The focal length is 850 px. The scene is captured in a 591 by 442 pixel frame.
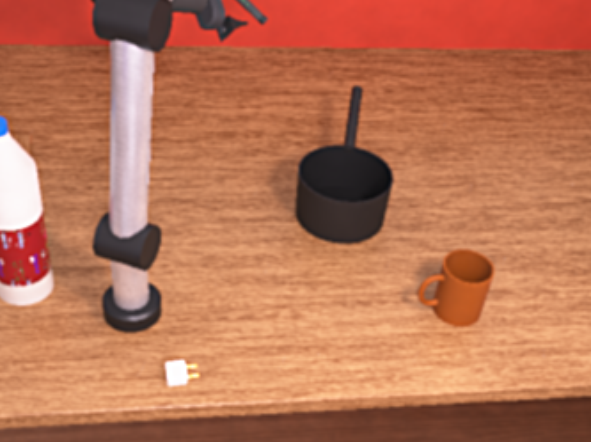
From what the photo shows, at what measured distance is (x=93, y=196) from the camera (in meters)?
1.551

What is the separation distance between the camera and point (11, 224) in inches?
48.35

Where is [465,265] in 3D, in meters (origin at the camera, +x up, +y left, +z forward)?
(-0.073, -0.279, 1.390)

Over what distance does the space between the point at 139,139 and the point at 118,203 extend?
104 mm

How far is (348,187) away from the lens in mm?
1624

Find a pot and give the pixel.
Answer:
(345, 183)

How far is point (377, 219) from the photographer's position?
1.499 m

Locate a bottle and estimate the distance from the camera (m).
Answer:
(11, 217), 1.220 m

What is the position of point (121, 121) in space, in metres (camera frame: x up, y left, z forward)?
(0.129, 0.226, 1.115)

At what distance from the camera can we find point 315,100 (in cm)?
186.1

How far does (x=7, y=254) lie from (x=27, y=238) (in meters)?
0.040

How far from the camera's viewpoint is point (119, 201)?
1.178 m

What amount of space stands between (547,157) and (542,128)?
0.106 metres

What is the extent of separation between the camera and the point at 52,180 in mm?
1577

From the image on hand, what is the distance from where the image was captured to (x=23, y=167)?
1.199 m

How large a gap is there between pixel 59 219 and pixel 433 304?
0.664 metres

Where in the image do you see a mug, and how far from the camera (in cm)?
[458,295], 133.0 cm
